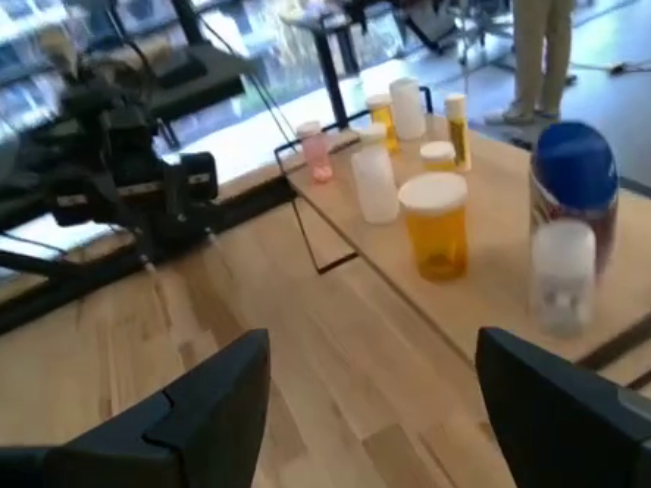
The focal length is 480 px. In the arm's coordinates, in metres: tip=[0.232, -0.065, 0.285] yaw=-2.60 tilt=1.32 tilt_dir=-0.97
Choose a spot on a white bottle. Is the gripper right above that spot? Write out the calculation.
White bottle: pixel (373, 175)
Spot straight below the gripper: below the picture
Error right in the picture ≈ -0.001 m
Error up in the picture ≈ 0.285 m
Picture right, in the arm's axes = (cos(yaw), sin(yaw)) = (cos(-2.60), sin(-2.60)) = (-0.857, -0.516)
Picture up, in the arm's axes = (-sin(yaw), cos(yaw)) = (0.516, -0.857)
Move = error right × picture right + error up × picture up = -0.001 × (-0.857, -0.516) + 0.285 × (0.516, -0.857) = (0.148, -0.244) m
Target = tip + move = (0.232, -0.065) + (0.148, -0.244) = (0.380, -0.309) m
Distance to move = √(0.148² + (-0.244)²) = 0.285 m
Lined up (within 0.02 m)? 0.285 ≥ 0.02, so no
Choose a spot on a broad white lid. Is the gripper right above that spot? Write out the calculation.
Broad white lid: pixel (438, 149)
Spot straight below the gripper: below the picture
Error right in the picture ≈ 0.052 m
Error up in the picture ≈ 0.273 m
Picture right, in the arm's axes = (cos(yaw), sin(yaw)) = (cos(-2.60), sin(-2.60)) = (-0.857, -0.516)
Picture up, in the arm's axes = (-sin(yaw), cos(yaw)) = (0.516, -0.857)
Move = error right × picture right + error up × picture up = 0.052 × (-0.857, -0.516) + 0.273 × (0.516, -0.857) = (0.096, -0.261) m
Target = tip + move = (0.232, -0.065) + (0.096, -0.261) = (0.328, -0.326) m
Distance to move = √(0.096² + (-0.261)²) = 0.278 m
Lined up (within 0.02 m)? 0.278 ≥ 0.02, so no
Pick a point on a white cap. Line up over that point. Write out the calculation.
White cap: pixel (432, 193)
Spot straight below the gripper: below the picture
Error right in the picture ≈ 0.036 m
Error up in the picture ≈ 0.204 m
Picture right, in the arm's axes = (cos(yaw), sin(yaw)) = (cos(-2.60), sin(-2.60)) = (-0.857, -0.516)
Picture up, in the arm's axes = (-sin(yaw), cos(yaw)) = (0.516, -0.857)
Move = error right × picture right + error up × picture up = 0.036 × (-0.857, -0.516) + 0.204 × (0.516, -0.857) = (0.074, -0.193) m
Target = tip + move = (0.232, -0.065) + (0.074, -0.193) = (0.306, -0.258) m
Distance to move = √(0.074² + (-0.193)²) = 0.207 m
Lined up before moving (within 0.02 m)? 0.207 ≥ 0.02, so no
